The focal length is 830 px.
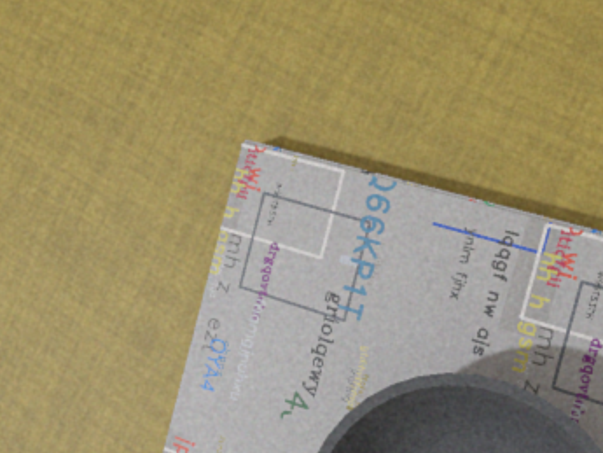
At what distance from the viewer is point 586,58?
0.22 meters

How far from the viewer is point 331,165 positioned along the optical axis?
24.1 centimetres

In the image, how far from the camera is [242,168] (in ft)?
0.83

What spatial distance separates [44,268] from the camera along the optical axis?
0.29m

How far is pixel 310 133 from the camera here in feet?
0.84

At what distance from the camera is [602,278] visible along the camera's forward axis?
0.21 meters

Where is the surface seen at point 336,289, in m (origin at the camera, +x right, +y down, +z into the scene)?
(0.010, 0.018, 0.239)

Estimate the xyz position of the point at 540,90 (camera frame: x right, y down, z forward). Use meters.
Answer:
(0.067, -0.038, 0.228)

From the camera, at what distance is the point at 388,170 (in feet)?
0.80

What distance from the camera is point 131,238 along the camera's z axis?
28.0 centimetres

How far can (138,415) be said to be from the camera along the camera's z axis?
276 millimetres

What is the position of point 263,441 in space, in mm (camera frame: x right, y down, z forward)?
(-11, 63, 246)
